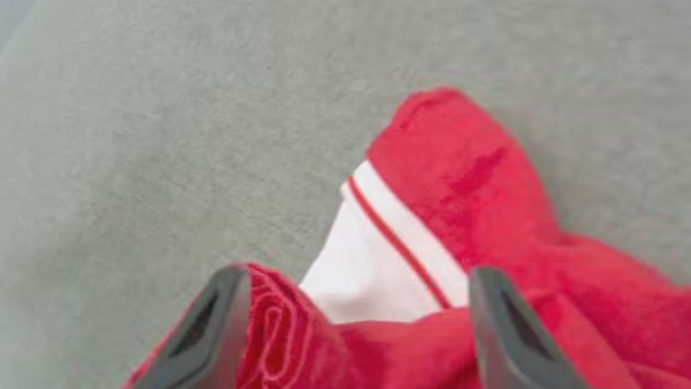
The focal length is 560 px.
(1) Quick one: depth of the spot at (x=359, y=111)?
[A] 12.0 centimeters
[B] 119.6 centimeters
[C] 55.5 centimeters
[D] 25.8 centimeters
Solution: [D]
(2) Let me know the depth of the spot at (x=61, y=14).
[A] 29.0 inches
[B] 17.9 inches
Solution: [B]
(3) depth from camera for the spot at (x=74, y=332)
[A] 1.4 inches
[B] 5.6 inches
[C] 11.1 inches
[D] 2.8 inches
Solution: [C]
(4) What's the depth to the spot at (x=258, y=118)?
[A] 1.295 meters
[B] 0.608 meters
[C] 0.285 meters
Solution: [C]
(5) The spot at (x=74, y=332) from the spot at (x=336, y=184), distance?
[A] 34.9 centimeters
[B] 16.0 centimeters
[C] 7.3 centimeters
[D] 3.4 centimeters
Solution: [B]
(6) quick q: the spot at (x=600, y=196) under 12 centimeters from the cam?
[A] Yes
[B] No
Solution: [B]
